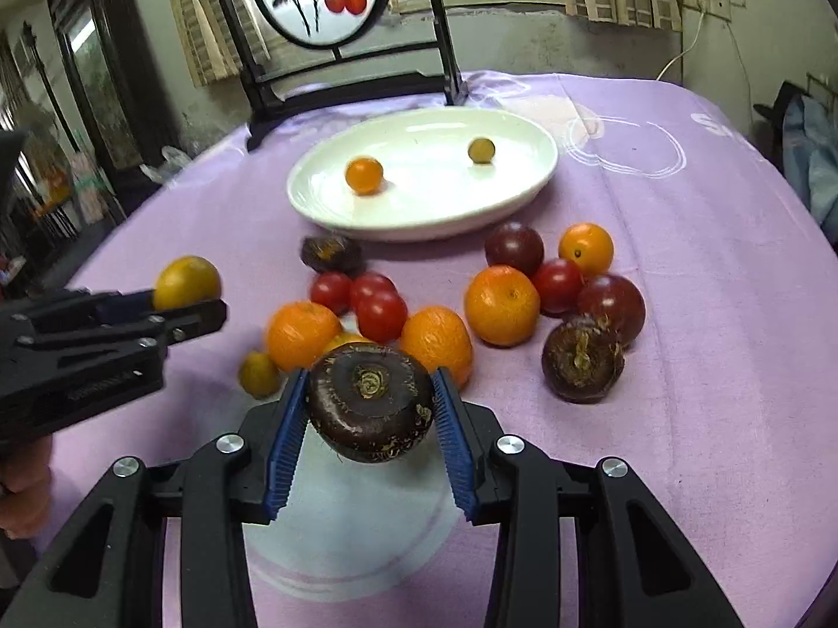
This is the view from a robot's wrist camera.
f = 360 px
[request] If they were exactly equal in size, which would fill less of the frame: the small yellow fruit at (260, 381) or the dark fruit at (371, 394)?
[reply] the small yellow fruit
[request] A time-of-flight sensor at the camera times light round trips. Which gives the longer round trip: the small yellow fruit at (260, 381) or the dark fruit at (371, 394)?
[reply] the small yellow fruit
